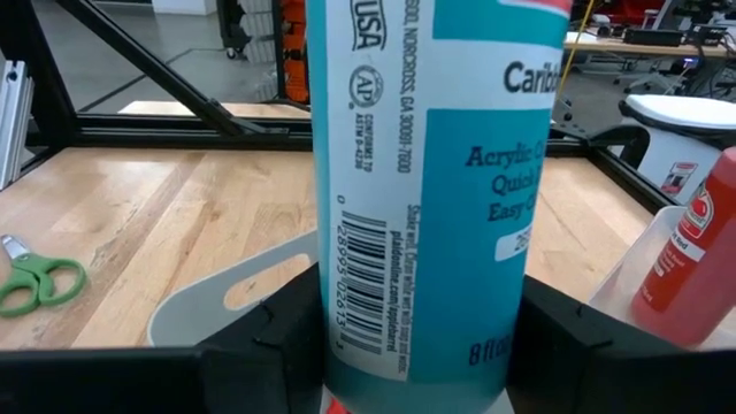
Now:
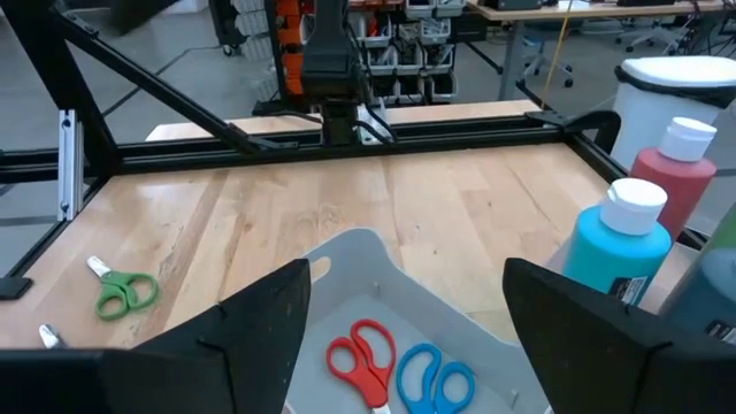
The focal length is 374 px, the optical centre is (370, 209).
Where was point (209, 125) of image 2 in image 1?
[190, 101]
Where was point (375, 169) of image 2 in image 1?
hidden
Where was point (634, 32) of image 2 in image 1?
[632, 75]
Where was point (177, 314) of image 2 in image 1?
[103, 314]
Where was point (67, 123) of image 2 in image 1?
[13, 76]
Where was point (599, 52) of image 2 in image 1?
[598, 91]
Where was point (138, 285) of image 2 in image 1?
[60, 275]
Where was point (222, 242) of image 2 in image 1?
[181, 230]
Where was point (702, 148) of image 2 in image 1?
out of view
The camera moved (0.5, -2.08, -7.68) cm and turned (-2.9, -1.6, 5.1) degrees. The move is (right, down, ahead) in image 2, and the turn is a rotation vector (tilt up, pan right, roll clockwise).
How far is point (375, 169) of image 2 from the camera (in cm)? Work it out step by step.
In image 1: hidden, so can't triangulate
Estimated depth ≈ 55.4 cm
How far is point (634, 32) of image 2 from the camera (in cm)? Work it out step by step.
In image 1: (632, 75)
Lens distortion: small
Without the rotation = (632, 75) rotated by (2.9, 1.6, -5.1) degrees = (639, 26)
Parallax in y = 26 - 32 = -6 px, too small to triangulate
Estimated depth ≈ 381.4 cm
